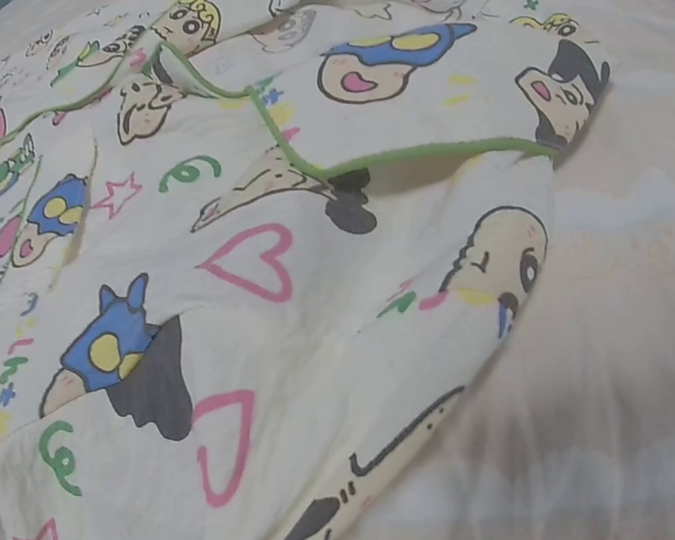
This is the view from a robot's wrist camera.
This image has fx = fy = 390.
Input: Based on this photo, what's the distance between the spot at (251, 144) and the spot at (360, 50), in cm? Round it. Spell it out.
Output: five centimetres
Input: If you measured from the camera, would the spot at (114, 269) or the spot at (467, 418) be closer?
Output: the spot at (467, 418)
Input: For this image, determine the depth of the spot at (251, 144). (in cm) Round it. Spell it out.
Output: fourteen centimetres
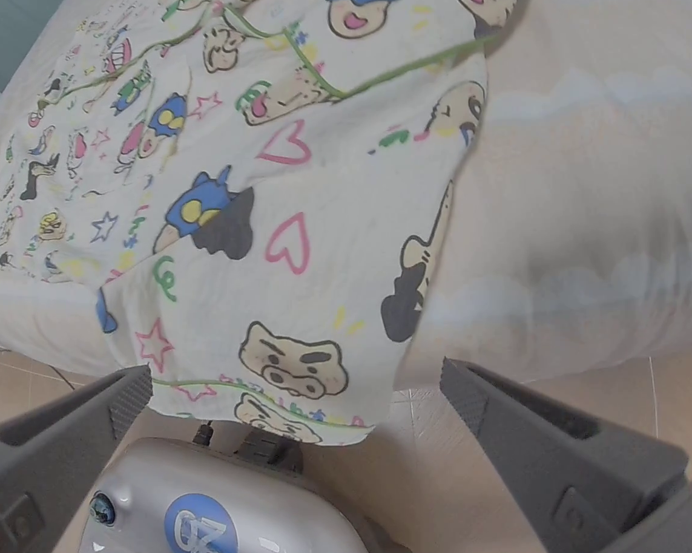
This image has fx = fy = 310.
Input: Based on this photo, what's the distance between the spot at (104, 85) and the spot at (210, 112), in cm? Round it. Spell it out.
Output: nineteen centimetres
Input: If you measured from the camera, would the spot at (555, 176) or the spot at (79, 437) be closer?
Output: the spot at (79, 437)
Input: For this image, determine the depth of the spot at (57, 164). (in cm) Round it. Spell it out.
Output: twenty centimetres
